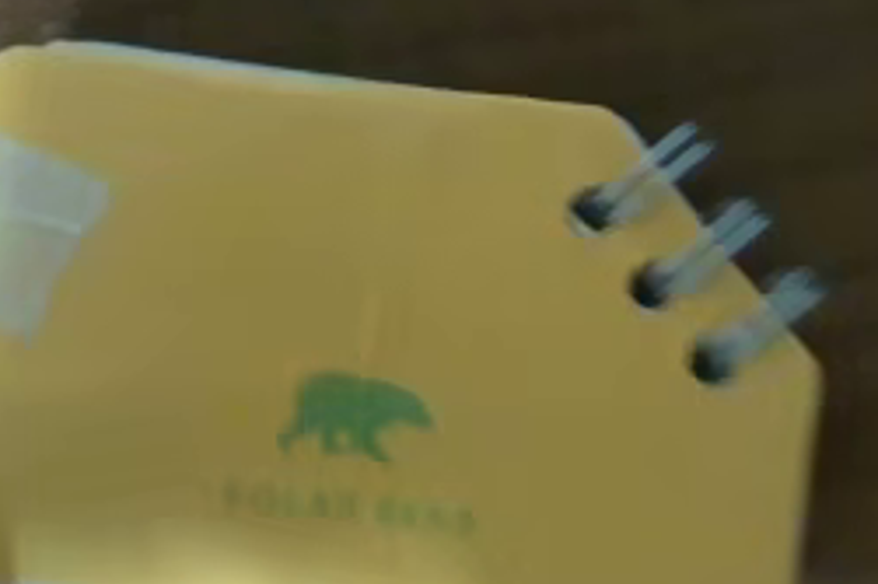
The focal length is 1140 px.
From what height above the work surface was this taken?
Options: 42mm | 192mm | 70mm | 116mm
116mm
